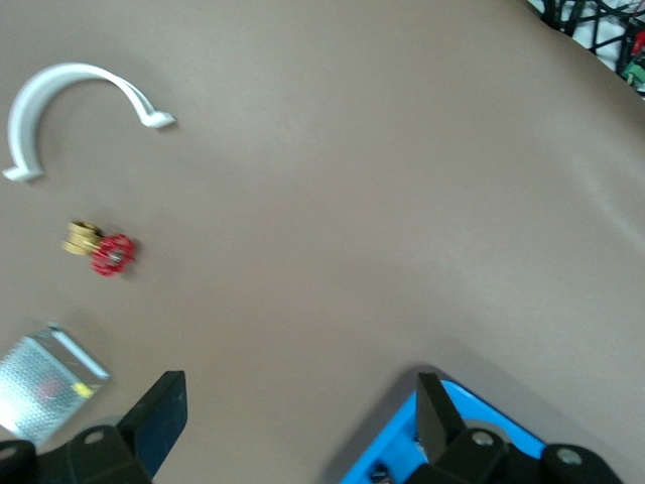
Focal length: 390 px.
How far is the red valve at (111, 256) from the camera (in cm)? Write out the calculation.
Physical span ≈ 4.9 cm
Edge pixels: (101, 273), (125, 236)
Apparent span = √((125 − 101)² + (273 − 236)²) = 44 px
Distance from the camera = focal length × physical span ÷ apparent span = 390 × 4.9 ÷ 44 = 43.4 cm
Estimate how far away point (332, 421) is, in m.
0.503
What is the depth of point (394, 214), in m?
0.463
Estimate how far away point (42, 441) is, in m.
0.481
